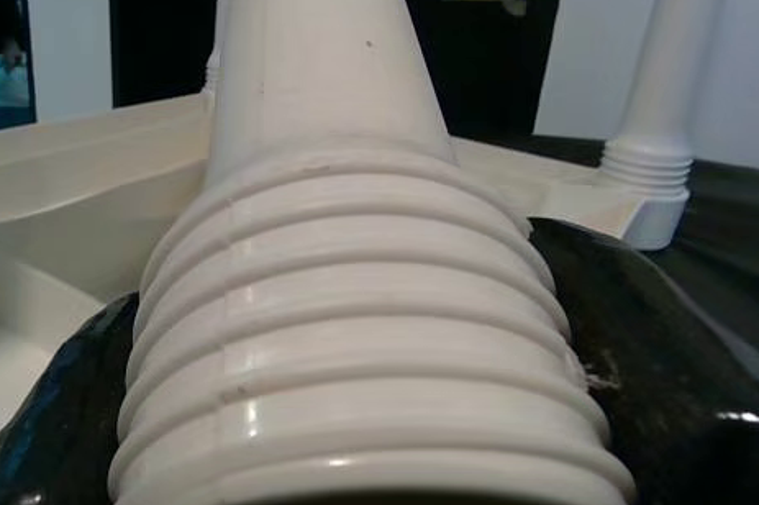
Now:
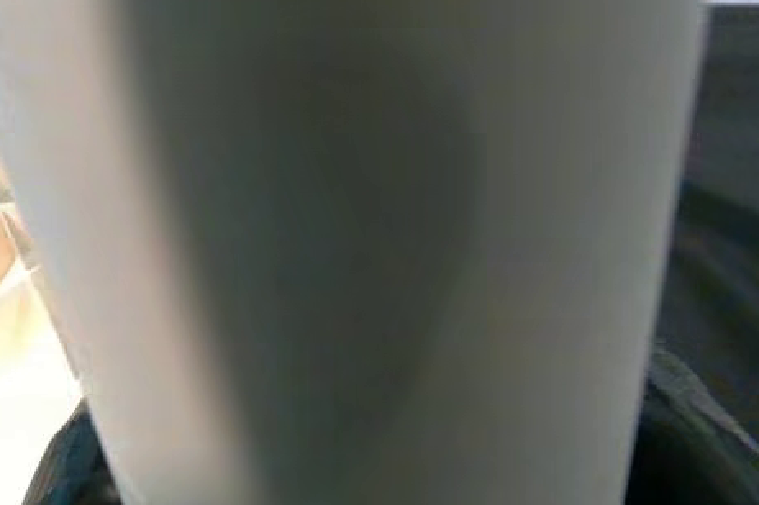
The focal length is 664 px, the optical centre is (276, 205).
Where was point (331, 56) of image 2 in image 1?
out of view
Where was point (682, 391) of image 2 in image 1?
on the gripper
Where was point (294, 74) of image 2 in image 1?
out of view
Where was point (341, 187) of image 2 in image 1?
out of view
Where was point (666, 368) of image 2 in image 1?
on the gripper
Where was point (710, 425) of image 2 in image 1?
on the gripper
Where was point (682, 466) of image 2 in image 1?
on the gripper
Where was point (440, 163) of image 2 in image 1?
out of view
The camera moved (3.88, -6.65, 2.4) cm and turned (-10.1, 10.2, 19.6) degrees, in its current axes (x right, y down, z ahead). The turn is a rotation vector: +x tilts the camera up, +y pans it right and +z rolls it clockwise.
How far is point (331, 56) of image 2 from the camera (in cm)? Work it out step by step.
Match in image 1: out of view, so can't triangulate
Depth ≈ 4.3 cm
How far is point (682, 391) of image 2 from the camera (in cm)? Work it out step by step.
Match in image 1: it moves with the camera, so can't triangulate
Depth ≈ 6.4 cm
